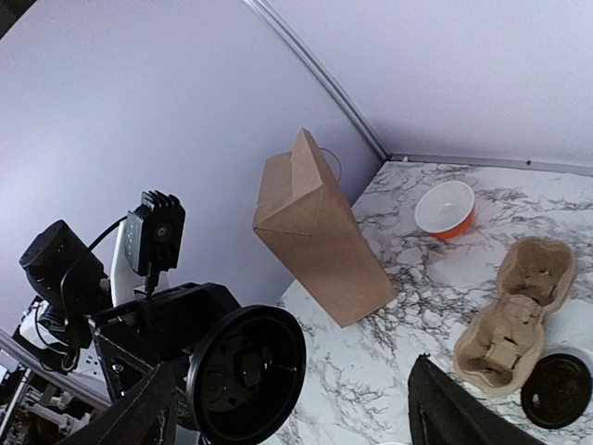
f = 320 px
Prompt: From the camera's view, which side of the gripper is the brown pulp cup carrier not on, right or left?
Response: left

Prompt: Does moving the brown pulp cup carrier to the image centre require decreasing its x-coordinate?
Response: yes

